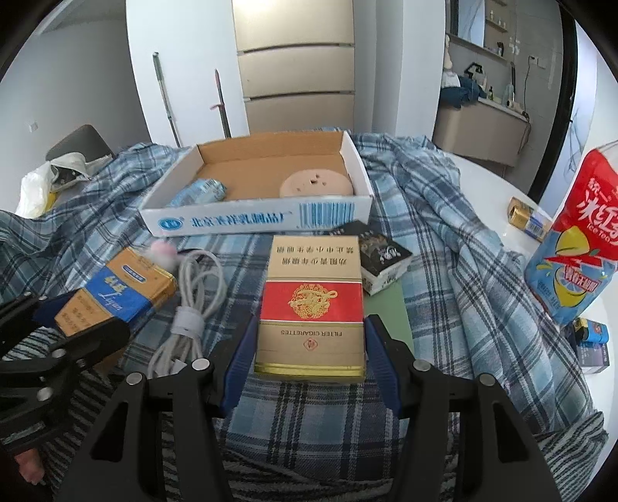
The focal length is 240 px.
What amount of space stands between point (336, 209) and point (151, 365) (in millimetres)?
196

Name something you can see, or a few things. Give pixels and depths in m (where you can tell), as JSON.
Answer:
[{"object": "striped fabric", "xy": [317, 456], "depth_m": 0.101}, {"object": "red-and-gold pack", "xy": [311, 305], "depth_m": 0.124}, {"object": "desk", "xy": [483, 182], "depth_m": 0.312}, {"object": "cardboard tray", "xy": [255, 222], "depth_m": 0.218}, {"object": "plaid cloth", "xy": [444, 309], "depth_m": 0.163}, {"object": "white cable", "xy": [189, 309]}]

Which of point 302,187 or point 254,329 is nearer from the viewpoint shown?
point 254,329

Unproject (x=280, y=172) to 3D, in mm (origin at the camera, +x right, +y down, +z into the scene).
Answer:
(-38, -118, 310)

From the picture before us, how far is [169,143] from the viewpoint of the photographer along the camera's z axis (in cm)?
144.9

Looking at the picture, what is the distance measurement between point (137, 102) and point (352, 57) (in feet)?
10.513

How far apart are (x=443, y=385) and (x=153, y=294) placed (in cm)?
15.7

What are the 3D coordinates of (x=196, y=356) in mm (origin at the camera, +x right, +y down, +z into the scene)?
(-77, 68, 140)

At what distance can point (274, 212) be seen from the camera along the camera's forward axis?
20.8 cm

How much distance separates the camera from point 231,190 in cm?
28.6

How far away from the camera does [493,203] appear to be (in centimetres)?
27.0

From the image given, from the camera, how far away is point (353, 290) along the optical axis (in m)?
0.127

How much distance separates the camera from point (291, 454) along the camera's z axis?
10.3 centimetres

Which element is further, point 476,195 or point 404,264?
point 476,195

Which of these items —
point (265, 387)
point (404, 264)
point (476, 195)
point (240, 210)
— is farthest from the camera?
point (476, 195)

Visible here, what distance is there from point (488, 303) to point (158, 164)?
554 mm

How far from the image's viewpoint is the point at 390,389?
0.073 meters

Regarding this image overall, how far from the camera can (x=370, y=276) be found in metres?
0.158
